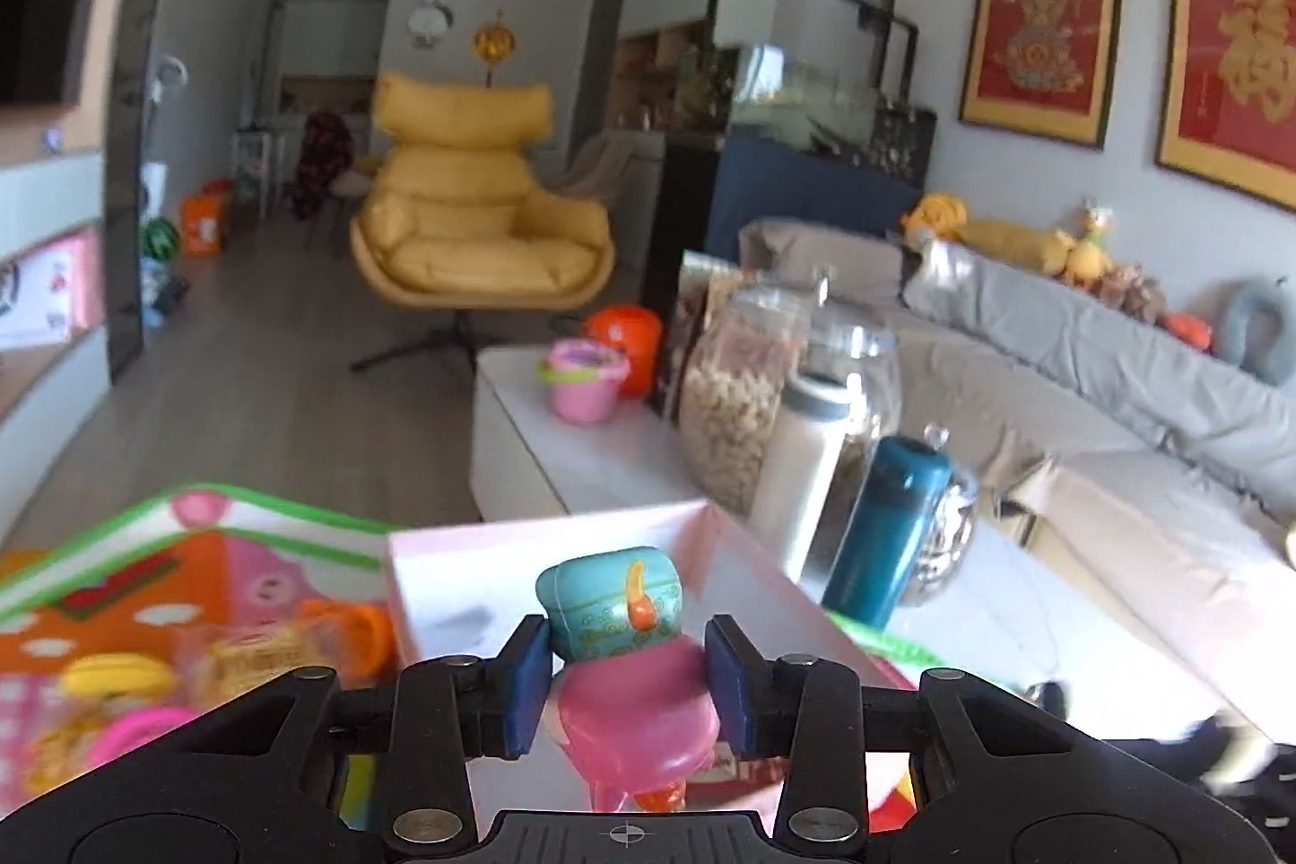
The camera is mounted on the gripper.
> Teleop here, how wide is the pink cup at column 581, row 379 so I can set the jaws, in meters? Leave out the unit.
0.110
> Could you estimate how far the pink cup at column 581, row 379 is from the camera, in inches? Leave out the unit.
35.7
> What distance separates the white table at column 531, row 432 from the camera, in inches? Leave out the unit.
35.4
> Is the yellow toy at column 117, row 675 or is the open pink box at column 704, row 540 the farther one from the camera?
open pink box
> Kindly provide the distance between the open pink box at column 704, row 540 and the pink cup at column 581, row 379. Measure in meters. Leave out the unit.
0.537
